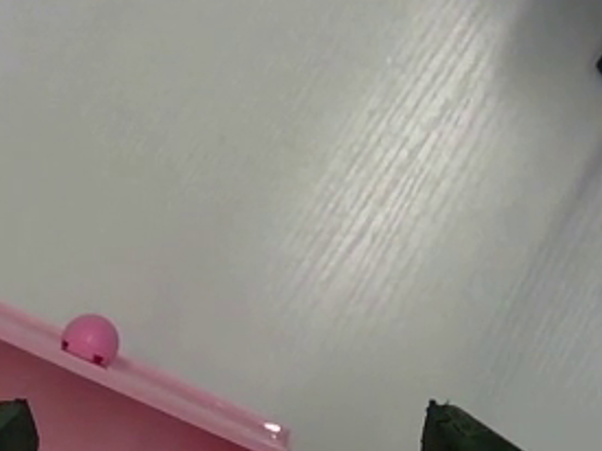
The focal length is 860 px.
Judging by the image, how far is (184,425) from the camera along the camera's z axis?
0.990 feet

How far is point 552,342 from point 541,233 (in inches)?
1.96

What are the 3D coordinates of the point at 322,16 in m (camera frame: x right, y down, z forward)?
(0.010, -0.097, 0.414)

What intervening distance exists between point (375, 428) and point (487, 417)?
0.166 feet

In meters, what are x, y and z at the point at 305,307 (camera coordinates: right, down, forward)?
(0.002, 0.038, 0.394)

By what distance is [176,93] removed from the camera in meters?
0.410

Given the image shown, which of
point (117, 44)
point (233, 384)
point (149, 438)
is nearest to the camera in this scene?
point (149, 438)

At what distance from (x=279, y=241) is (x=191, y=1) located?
122mm

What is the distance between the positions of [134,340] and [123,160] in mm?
85

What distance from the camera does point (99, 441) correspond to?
0.302 meters

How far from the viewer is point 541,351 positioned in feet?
1.274

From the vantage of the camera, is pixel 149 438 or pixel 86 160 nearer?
pixel 149 438

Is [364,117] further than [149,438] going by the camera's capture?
Yes

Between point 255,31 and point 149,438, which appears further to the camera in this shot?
point 255,31

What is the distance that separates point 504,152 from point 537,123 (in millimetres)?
20

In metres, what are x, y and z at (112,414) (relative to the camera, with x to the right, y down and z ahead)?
(-0.068, 0.069, 0.303)

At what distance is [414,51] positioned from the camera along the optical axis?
410 mm

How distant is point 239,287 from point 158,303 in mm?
38

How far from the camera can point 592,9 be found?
0.411 metres

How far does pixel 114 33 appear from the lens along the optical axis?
0.415 m

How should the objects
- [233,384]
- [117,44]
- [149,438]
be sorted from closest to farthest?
[149,438] < [233,384] < [117,44]

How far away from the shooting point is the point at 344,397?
387 mm

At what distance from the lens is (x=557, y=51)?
0.409 meters
